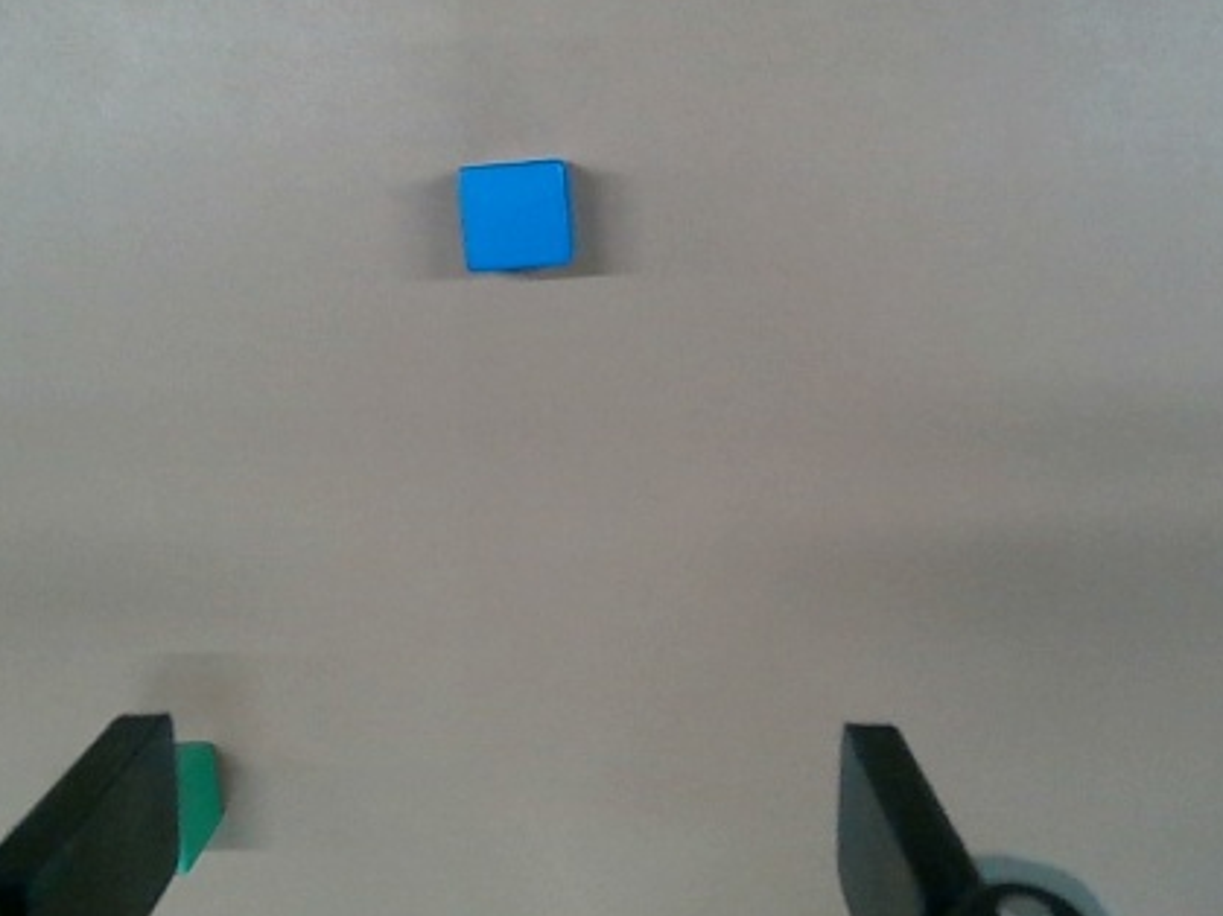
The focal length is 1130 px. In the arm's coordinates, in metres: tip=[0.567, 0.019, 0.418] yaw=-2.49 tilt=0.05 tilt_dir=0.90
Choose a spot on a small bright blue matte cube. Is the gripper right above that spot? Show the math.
Small bright blue matte cube: pixel (518, 205)
Spot straight below the gripper: (605, 351)
Gap right in the image ≈ -0.039 m
Gap up in the image ≈ 0.075 m
Image right, in the arm's axes = (cos(yaw), sin(yaw)) = (cos(-2.49), sin(-2.49)) = (-0.795, -0.606)
Image up, in the arm's axes = (-sin(yaw), cos(yaw)) = (0.606, -0.795)
Move = gap right * image right + gap up * image up = -0.039 * (-0.795, -0.606) + 0.075 * (0.606, -0.795) = (0.076, -0.036) m
Target = tip + move = (0.567, 0.019) + (0.076, -0.036) = (0.643, -0.017) m
Distance to move = sqrt(0.076^2 + (-0.036)^2) = 0.084 m
Lined up (within 0.02 m)? 0.084 >= 0.02, so no
